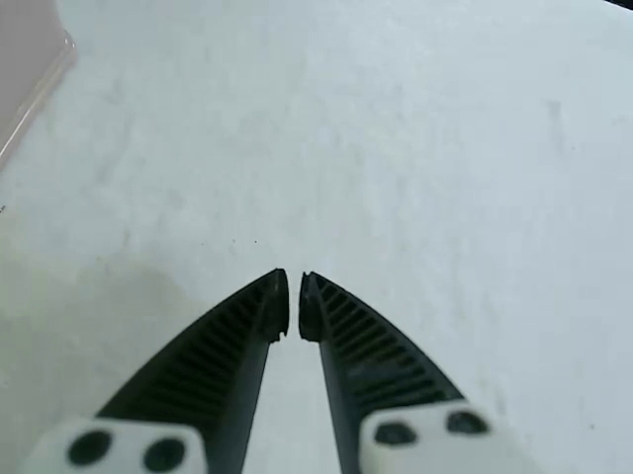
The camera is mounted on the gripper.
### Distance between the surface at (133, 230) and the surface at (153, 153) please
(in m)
0.045

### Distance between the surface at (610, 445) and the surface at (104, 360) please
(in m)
0.232

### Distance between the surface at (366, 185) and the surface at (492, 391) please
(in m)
0.121

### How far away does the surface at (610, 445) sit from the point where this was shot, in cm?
21.2

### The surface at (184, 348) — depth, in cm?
10.2

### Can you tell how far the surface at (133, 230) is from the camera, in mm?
205

